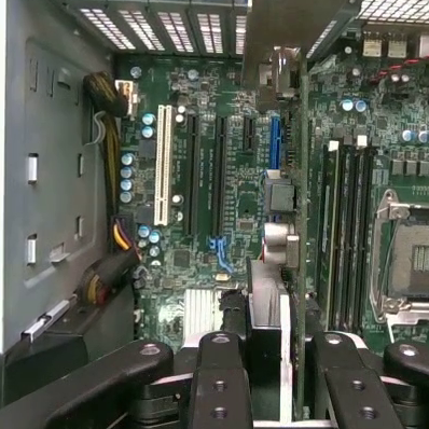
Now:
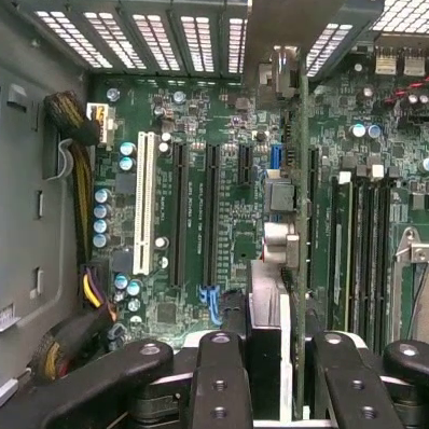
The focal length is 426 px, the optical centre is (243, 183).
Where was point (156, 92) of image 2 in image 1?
[173, 70]
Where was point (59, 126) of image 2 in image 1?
[95, 101]
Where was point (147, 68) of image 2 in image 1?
[165, 50]
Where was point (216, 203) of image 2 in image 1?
[223, 166]
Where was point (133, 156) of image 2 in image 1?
[153, 126]
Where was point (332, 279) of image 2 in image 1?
[321, 232]
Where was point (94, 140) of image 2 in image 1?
[123, 113]
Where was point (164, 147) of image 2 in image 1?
[180, 118]
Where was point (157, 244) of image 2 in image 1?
[174, 200]
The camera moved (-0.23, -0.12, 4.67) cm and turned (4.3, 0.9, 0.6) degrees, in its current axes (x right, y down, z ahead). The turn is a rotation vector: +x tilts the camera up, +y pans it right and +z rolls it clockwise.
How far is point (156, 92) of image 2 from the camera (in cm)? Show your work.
Match in image 1: (173, 70)
Lens distortion: small
Without the rotation = (173, 70) rotated by (-4.3, -0.9, -0.6) degrees = (166, 104)
Parallax in y = 104 - 92 = 12 px
Pixels from centre = 104 - 183 = -79 px
Depth = (focal length * move down - pixels from centre * move ahead) / parallax = (426 * (-0.12) - (-79) * 4.67) / 12 = (-51.12 - (-368.93)) / 12 = 317.81 / 12 = 26.5 cm
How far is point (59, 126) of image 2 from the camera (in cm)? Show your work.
Match in image 1: (95, 101)
Lens distortion: small
Without the rotation = (95, 101) rotated by (-4.3, -0.9, -0.6) degrees = (89, 135)
Parallax in x = 89 - 59 = 30 px
Pixels from centre = 89 - 243 = -154 px
Depth = (focal length * move right - pixels from centre * move ahead) / parallax = (426 * (-0.23) - (-154) * 4.67) / 30 = (-97.98 - (-719.18)) / 30 = 621.2 / 30 = 20.7 cm
